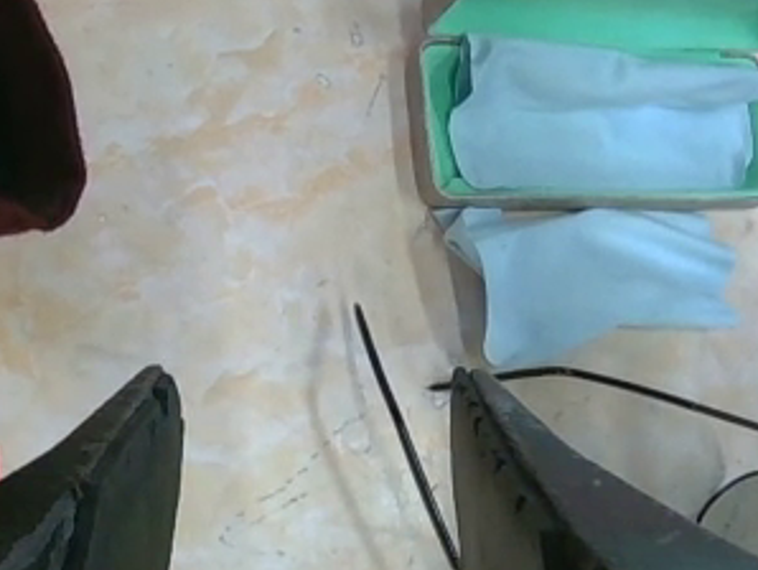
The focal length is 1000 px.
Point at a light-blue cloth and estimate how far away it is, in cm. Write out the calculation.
Location: (583, 120)
Edge pixels: (602, 194), (617, 53)
Apparent size = sqrt((617 - 602)^2 + (194 - 53)^2) = 142 px
Real size: about 5.7 cm
Depth = focal length * real size / apparent size = 1000 * 5.7 / 142 = 40.1 cm
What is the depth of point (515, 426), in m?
0.118
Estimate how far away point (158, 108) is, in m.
0.370
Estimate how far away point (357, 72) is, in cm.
39.4
